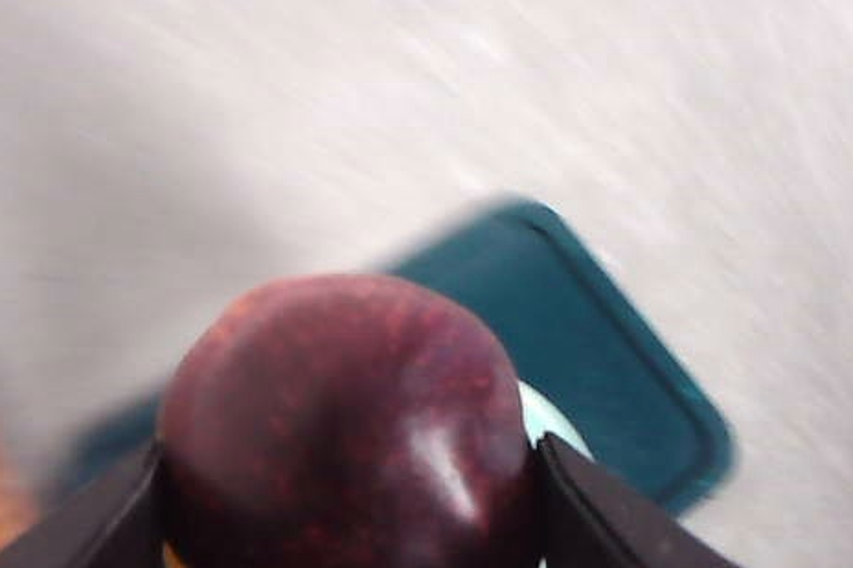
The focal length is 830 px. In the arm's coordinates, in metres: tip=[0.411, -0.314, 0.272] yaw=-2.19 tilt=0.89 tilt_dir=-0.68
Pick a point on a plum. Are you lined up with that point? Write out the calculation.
Plum: pixel (346, 477)
Going straight down, the gripper lands at: (362, 460)
Offset right in the image ≈ -0.004 m
Offset up in the image ≈ -0.009 m
Image right, in the arm's axes = (cos(yaw), sin(yaw)) = (cos(-2.19), sin(-2.19)) = (-0.580, -0.814)
Image up, in the arm's axes = (-sin(yaw), cos(yaw)) = (0.814, -0.580)
Move = offset right × image right + offset up × image up = -0.004 × (-0.580, -0.814) + (-0.009) × (0.814, -0.580) = (-0.005, 0.008) m
Goal = tip + move = (0.411, -0.314) + (-0.005, 0.008) = (0.406, -0.306) m
Length of the move = √((-0.005)² + 0.008²) = 0.009 m
Lined up (within 0.02 m)? 0.009 < 0.02, so yes
